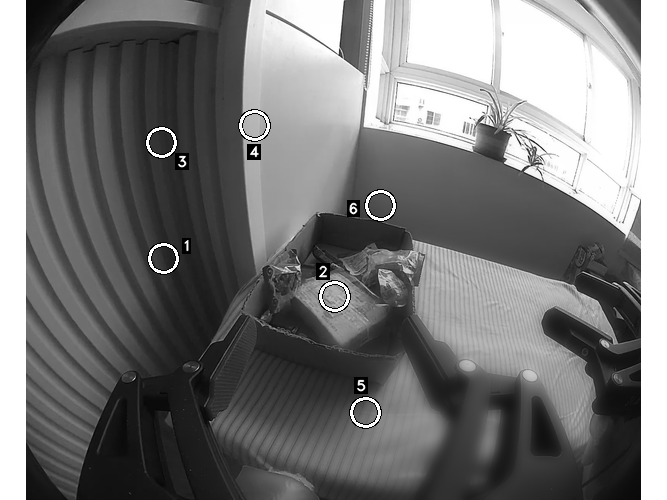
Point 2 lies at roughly 27.5 cm from the camera.
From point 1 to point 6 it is 77.0 cm.
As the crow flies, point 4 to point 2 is 22.1 cm.
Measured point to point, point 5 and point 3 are 40.6 cm apart.
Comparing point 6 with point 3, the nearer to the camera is point 3.
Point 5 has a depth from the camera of 19.6 cm.
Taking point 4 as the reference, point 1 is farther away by 6.5 cm.
